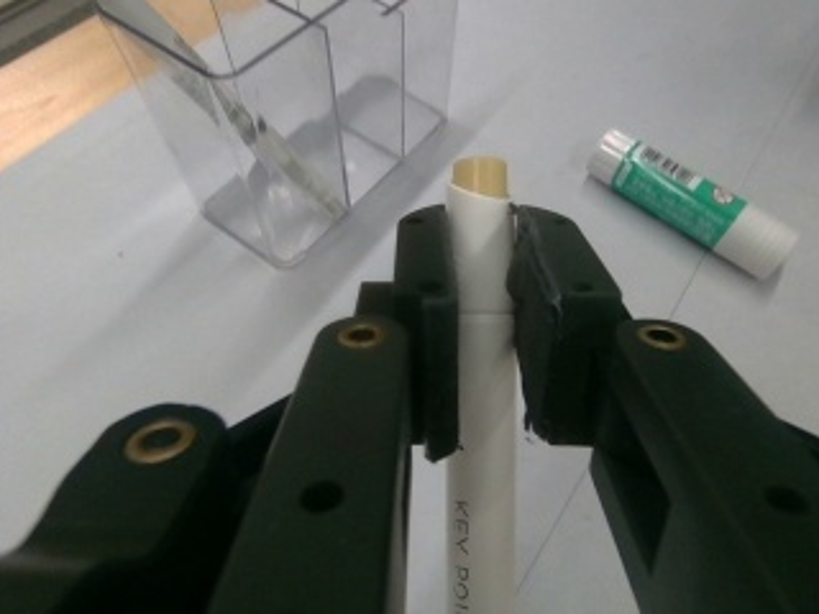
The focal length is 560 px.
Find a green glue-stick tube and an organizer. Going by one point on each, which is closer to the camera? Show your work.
Green glue-stick tube: at (738, 231), depth ~ 24.0 cm
Organizer: at (293, 88), depth ~ 18.1 cm
Depths: 18.1 < 24.0
Answer: organizer
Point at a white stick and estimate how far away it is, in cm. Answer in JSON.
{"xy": [477, 203], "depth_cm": 10.6}
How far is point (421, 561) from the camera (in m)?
0.19
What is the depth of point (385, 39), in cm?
20.9
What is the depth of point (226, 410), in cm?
21.1
